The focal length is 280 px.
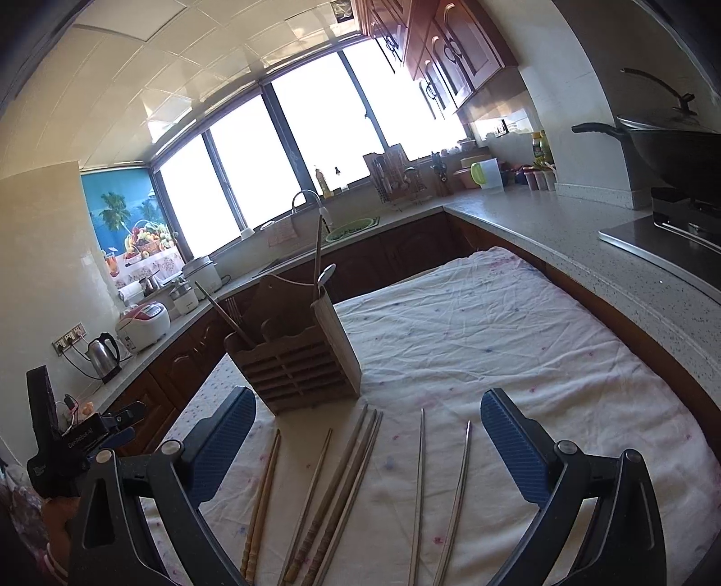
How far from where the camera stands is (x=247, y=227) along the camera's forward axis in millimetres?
2125

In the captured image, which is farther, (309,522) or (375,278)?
(375,278)

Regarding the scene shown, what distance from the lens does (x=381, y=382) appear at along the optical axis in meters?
0.365

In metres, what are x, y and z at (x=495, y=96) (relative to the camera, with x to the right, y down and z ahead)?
(0.601, -0.995, 0.903)

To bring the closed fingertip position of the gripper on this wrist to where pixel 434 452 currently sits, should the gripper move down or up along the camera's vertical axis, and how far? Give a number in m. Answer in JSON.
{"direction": "down", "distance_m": 0.100}

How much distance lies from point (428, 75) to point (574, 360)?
1696mm

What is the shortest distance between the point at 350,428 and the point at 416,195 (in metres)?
1.589

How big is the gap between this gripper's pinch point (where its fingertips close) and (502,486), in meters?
0.159

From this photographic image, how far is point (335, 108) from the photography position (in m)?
1.696

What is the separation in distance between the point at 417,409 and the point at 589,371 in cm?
20.1

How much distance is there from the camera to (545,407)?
216mm

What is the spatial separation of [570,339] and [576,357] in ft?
0.118

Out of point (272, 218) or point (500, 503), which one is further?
point (272, 218)

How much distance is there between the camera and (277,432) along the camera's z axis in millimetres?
340

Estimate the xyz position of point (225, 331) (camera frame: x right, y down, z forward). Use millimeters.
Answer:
(-872, 139, 1557)

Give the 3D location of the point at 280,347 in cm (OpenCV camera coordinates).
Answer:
(-10.6, 4.7, 32.9)

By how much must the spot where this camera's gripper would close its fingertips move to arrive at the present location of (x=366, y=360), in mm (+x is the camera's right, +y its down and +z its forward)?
(-1, 43, 299)

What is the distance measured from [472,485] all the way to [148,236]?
2.604 metres

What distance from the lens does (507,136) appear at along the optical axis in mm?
1217

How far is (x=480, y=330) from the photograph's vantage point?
1.239ft

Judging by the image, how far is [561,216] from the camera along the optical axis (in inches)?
20.11

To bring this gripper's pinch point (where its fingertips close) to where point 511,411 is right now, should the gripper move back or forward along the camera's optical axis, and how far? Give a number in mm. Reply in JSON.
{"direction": "back", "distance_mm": 48}

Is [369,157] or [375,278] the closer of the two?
[375,278]

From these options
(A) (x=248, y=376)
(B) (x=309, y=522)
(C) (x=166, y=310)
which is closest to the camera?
(B) (x=309, y=522)

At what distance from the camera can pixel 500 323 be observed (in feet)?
1.214

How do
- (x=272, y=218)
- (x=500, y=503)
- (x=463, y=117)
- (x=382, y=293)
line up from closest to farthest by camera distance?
1. (x=500, y=503)
2. (x=382, y=293)
3. (x=463, y=117)
4. (x=272, y=218)

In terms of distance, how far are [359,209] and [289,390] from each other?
1.646m
